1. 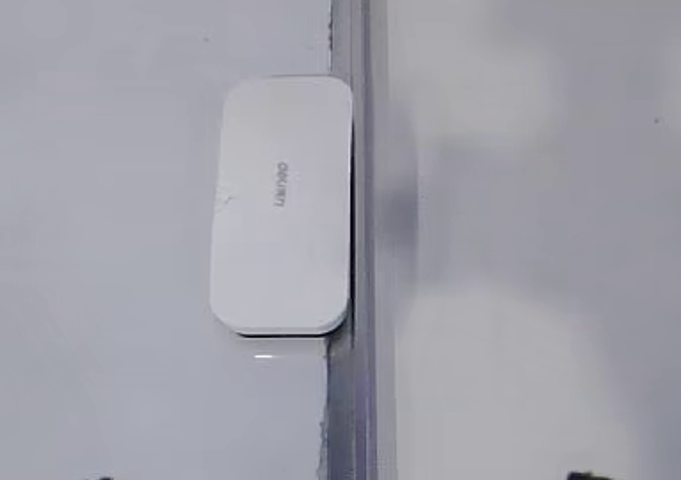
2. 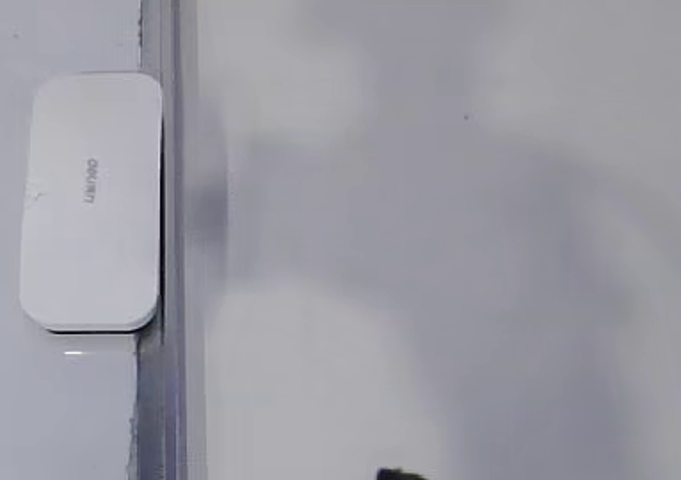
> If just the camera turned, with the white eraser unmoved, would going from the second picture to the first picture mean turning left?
Yes
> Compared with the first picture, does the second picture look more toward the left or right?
Right
